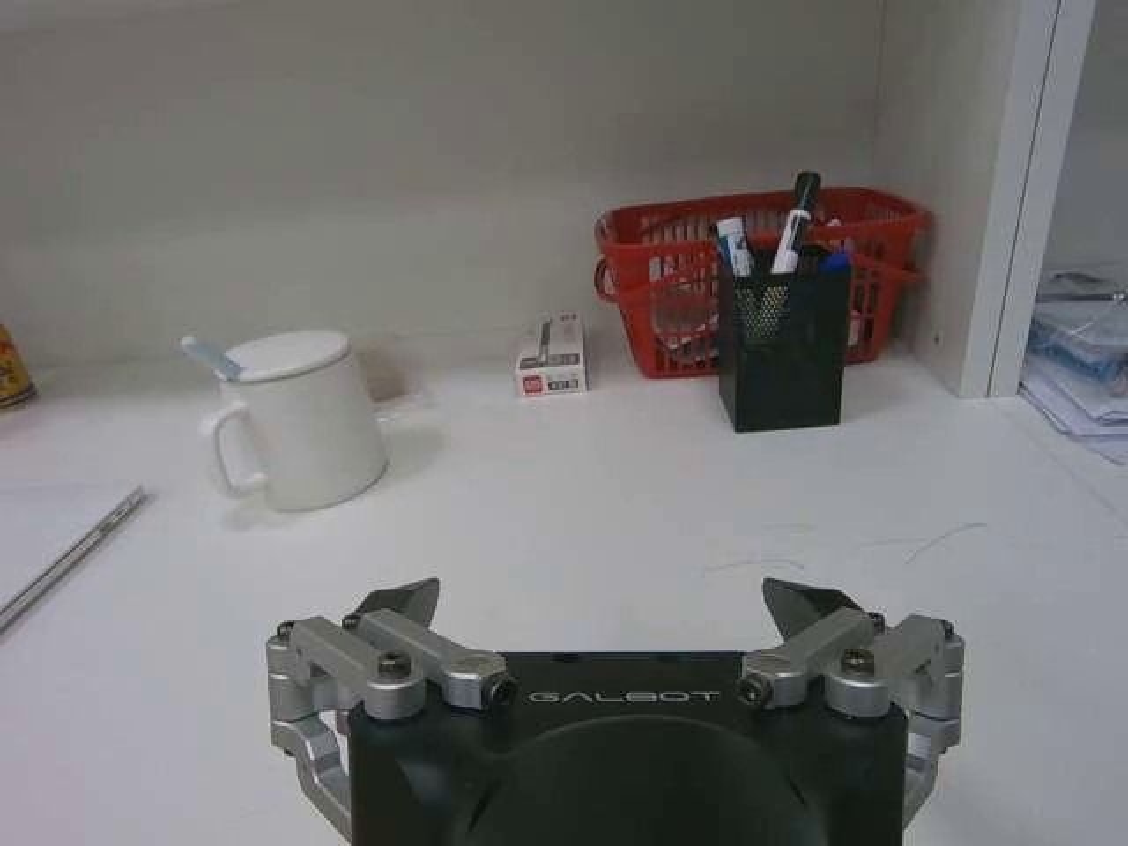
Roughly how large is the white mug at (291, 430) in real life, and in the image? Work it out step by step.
Physical span ≈ 12.0 cm
Edge pixels: (269, 335), (310, 510)
Span in pixels = √((310 − 269)² + (510 − 335)²) = 180 px
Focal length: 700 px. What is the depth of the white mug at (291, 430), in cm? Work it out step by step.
Depth = focal length × physical span ÷ span in pixels = 700 × 12.0 ÷ 180 = 46.7 cm
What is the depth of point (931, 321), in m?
0.528
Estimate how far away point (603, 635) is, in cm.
32.5
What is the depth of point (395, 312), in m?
0.747
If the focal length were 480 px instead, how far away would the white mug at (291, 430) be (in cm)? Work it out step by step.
Depth = focal length × physical span ÷ span in pixels = 480 × 12.0 ÷ 180 = 32.0 cm
